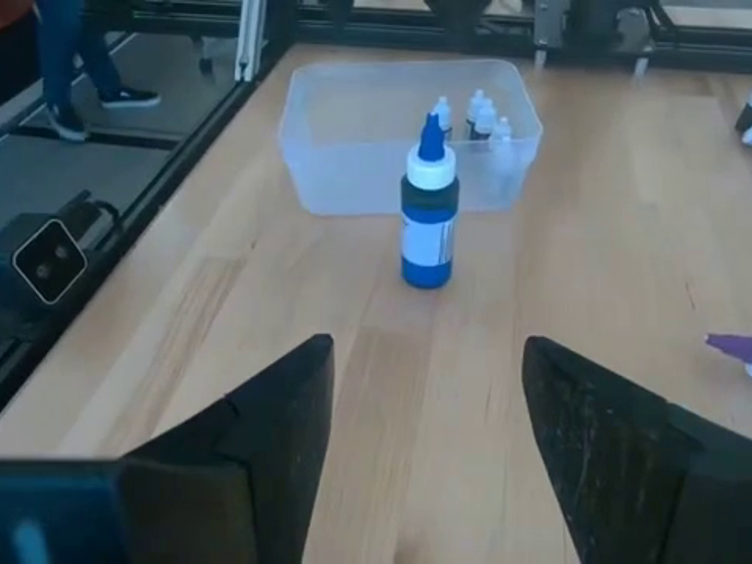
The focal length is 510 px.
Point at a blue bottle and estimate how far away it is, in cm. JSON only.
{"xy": [428, 180], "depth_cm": 28.3}
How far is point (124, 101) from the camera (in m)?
2.155
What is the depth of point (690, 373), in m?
0.293
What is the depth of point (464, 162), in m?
0.351
